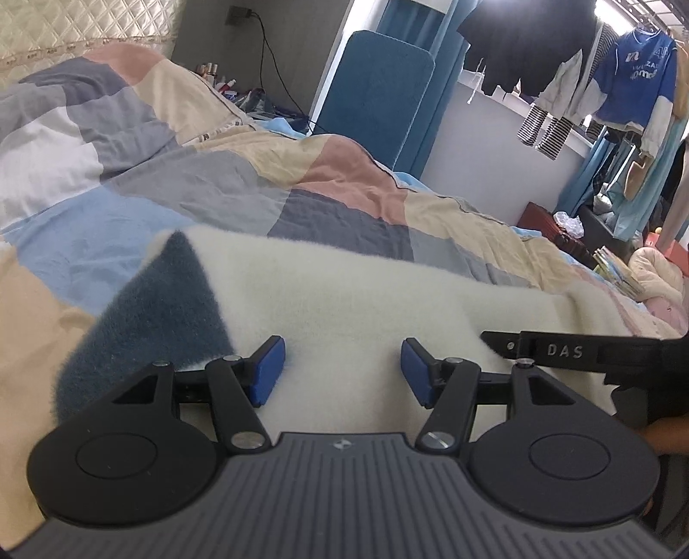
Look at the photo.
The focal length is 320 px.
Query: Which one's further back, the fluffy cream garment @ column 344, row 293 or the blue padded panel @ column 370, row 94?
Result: the blue padded panel
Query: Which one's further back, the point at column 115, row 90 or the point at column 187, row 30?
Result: the point at column 187, row 30
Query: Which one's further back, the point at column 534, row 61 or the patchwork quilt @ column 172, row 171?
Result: the point at column 534, row 61
